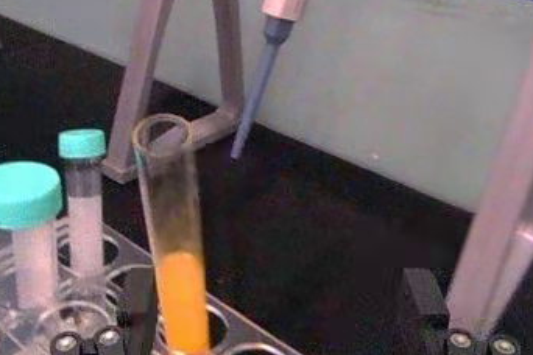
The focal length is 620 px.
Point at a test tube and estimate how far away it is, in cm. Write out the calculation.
Pixel: (80, 147)
Edge pixels: (81, 130), (81, 290)
Size in the image = 290 − 130 = 160 px
Real size ≈ 7.6 cm
Distance from the camera = focal length × real size ÷ size in the image = 620 × 7.6 ÷ 160 = 29.4 cm
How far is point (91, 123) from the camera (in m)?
0.58
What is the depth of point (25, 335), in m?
0.27
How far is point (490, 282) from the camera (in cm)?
32.8
